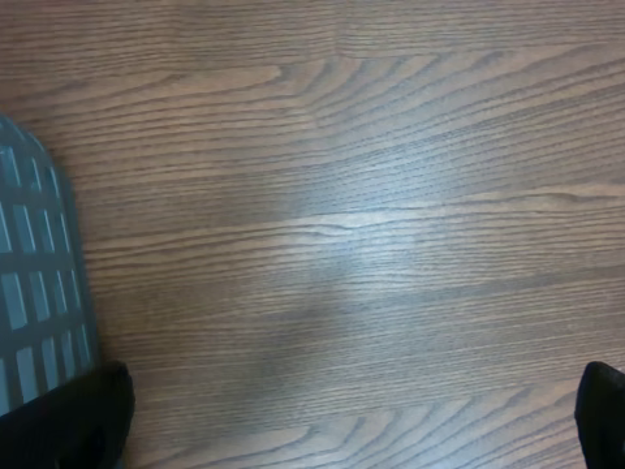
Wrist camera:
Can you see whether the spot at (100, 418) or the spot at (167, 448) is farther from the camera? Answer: The spot at (167, 448) is further.
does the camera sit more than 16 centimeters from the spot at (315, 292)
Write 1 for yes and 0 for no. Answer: 1
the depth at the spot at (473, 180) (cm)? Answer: Depth: 33.8 centimeters.
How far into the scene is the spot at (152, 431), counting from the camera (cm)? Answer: Looks like 32.7 centimeters.
